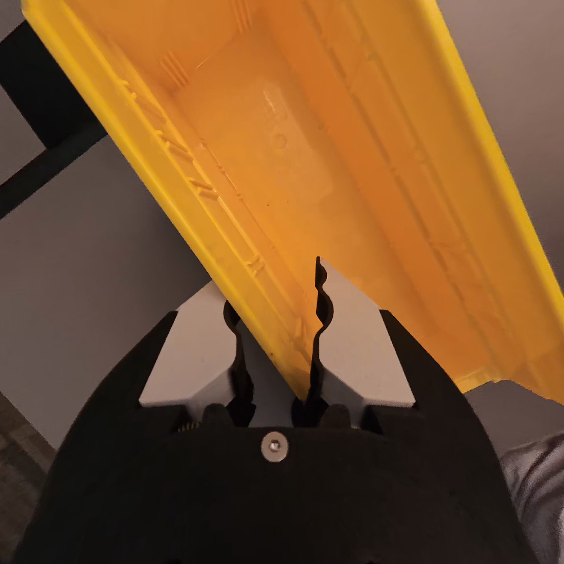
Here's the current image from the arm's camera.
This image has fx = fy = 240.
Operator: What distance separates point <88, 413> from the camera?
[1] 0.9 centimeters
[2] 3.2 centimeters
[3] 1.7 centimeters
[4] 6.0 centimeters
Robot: 4
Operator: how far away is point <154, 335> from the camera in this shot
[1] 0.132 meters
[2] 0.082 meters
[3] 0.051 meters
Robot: 2
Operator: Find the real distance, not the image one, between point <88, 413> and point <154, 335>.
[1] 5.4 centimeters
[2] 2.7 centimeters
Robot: 2
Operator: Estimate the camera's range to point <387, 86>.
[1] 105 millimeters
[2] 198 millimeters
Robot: 1
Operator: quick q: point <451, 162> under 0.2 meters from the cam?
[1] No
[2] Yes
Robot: 2
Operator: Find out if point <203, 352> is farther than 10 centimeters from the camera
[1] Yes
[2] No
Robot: 2
